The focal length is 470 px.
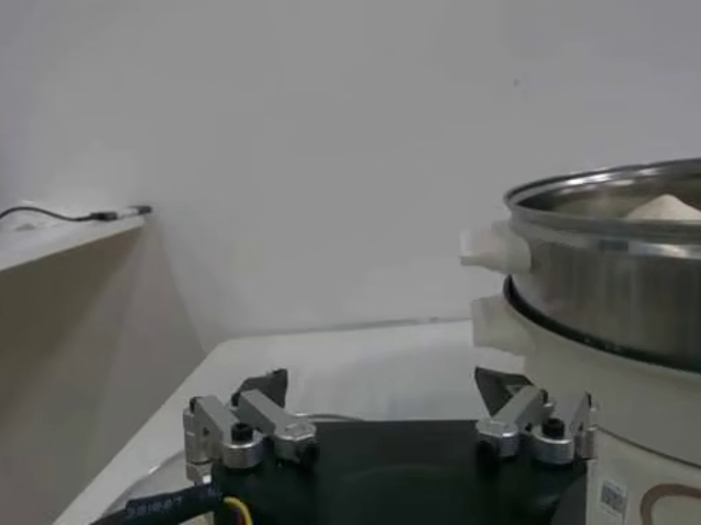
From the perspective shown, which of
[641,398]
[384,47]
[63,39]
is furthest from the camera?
[63,39]

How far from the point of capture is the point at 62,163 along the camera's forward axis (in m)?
0.726

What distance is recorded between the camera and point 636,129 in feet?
1.957

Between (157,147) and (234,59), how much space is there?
0.570 feet

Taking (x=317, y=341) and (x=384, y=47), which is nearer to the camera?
(x=384, y=47)

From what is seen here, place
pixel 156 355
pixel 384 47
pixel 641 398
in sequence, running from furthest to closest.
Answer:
pixel 156 355
pixel 384 47
pixel 641 398

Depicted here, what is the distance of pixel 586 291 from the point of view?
254 millimetres

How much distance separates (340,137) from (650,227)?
0.492 meters

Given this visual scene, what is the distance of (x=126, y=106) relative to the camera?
0.688 m

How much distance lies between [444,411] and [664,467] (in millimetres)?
245

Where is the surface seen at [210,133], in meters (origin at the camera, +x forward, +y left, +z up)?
(0.680, 0.202, 0.186)

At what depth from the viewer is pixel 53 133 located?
0.715 meters

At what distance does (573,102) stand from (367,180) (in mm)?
287

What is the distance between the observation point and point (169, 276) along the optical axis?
0.747 m

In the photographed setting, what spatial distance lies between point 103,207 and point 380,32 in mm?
491

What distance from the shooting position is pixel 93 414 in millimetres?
839

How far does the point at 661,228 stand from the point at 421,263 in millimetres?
475

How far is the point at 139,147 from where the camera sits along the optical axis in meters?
0.701

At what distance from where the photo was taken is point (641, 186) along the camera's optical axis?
0.418m

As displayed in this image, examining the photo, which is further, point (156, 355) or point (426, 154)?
point (156, 355)

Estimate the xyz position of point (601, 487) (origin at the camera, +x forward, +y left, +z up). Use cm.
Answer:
(27.3, -15.0, -13.4)

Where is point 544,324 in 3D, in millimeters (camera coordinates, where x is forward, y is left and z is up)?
(287, -120, -38)

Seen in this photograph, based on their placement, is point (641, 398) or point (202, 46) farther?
point (202, 46)
